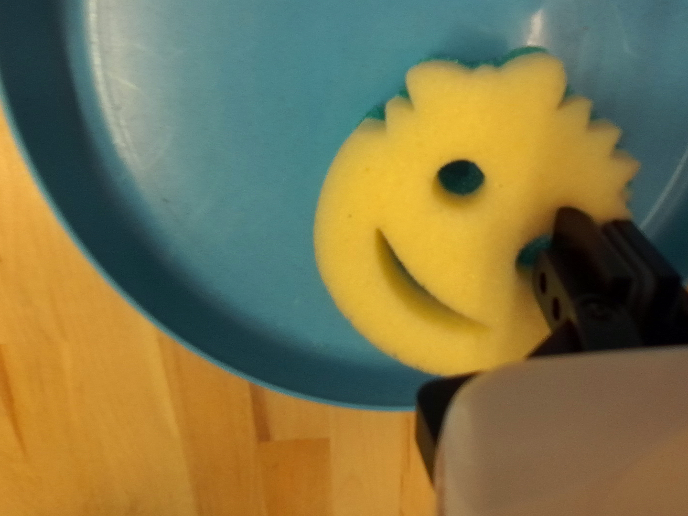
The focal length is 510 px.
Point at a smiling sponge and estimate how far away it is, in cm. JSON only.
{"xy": [453, 178], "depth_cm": 16.5}
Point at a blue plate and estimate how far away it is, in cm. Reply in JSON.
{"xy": [188, 102], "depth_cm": 17.0}
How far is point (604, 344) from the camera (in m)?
0.10
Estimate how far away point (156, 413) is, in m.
0.23
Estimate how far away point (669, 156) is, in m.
0.20
